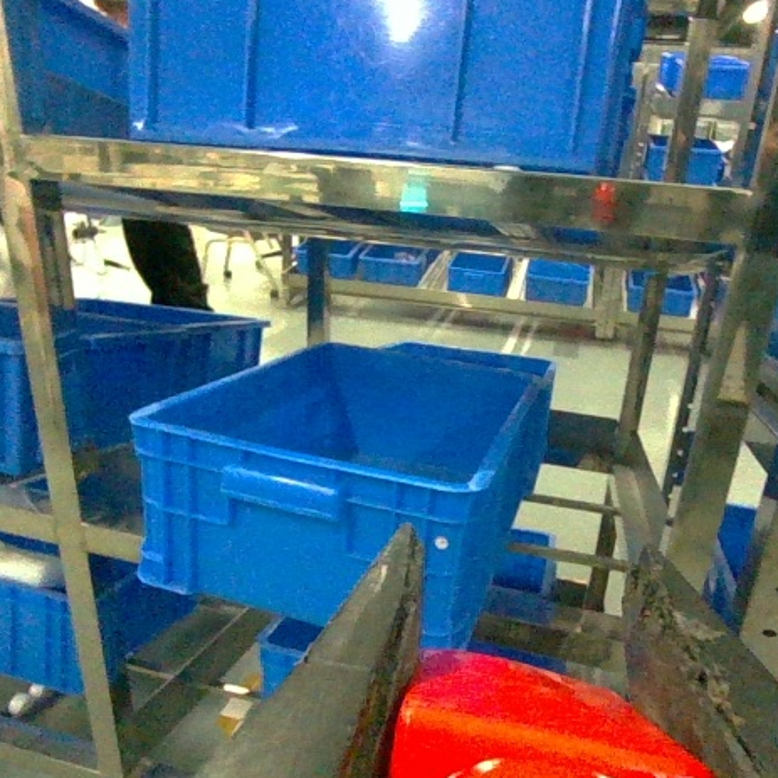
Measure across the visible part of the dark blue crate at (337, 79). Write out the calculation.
Physical size ≈ 44.3 cm
Edges: (133, 79), (627, 79)
Size in pixels = 627 - 133 = 494 px
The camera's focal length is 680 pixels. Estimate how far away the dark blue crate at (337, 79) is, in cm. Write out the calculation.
Distance from the camera = focal length * physical size / size in pixels = 680 * 44.3 / 494 = 61.0 cm
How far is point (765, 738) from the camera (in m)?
0.06
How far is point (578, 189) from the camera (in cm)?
49.6
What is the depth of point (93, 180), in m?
0.60
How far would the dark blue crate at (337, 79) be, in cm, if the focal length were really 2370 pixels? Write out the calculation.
Distance from the camera = focal length * physical size / size in pixels = 2370 * 44.3 / 494 = 212.5 cm
